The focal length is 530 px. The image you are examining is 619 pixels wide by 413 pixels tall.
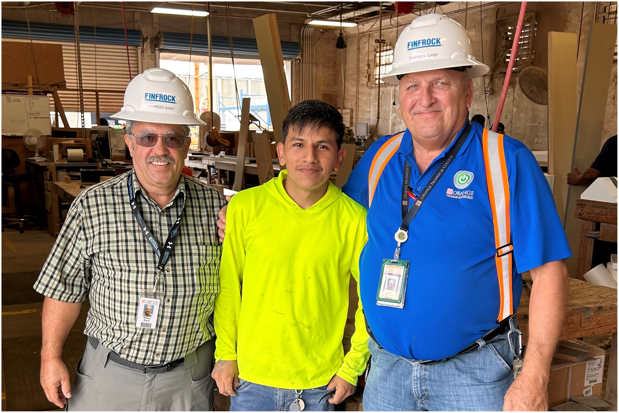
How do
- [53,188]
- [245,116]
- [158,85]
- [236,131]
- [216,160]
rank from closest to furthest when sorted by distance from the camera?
[158,85] < [245,116] < [53,188] < [216,160] < [236,131]

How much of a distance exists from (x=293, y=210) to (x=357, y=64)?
1626 centimetres

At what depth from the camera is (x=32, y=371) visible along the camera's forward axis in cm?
401

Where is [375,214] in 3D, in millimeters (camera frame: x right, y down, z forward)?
(228, 27, 1827)

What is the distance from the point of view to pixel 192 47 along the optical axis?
16.1 metres

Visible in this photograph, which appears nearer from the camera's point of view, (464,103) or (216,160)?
(464,103)

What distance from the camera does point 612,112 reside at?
32.8 feet

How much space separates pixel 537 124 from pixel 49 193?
9.86m

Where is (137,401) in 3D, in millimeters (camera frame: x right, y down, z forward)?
(-616, 698, 1903)

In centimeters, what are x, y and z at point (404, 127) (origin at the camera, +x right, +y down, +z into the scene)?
(266, -220, 1491)

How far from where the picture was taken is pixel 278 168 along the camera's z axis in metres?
7.88

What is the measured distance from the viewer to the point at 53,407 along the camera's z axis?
11.3 ft

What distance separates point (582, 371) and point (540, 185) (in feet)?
3.95

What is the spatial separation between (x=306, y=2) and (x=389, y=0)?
12.4 feet

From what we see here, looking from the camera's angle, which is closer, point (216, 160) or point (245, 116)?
point (245, 116)

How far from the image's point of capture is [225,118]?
20969 mm

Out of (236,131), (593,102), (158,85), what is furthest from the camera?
(236,131)

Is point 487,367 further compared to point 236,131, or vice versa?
point 236,131

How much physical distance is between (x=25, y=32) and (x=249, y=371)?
48.7 ft

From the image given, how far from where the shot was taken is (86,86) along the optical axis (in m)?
15.0

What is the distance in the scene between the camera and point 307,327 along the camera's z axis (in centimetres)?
181

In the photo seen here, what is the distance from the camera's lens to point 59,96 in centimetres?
1486

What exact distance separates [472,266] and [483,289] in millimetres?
81
